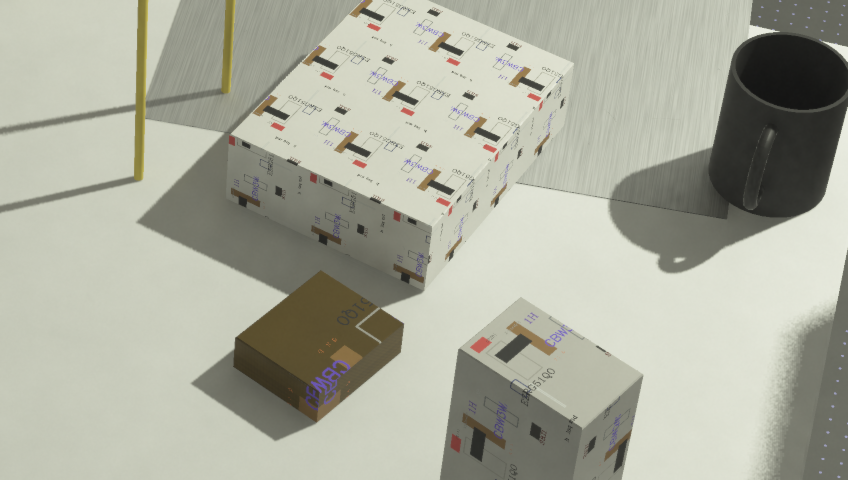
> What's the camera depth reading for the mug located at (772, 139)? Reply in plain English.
Approximately 6.4 feet.
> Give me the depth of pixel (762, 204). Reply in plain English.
Looks like 6.6 feet.
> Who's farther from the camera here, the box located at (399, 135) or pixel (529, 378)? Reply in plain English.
The box located at (399, 135) is deeper.
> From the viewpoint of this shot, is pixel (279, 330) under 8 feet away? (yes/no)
Yes.
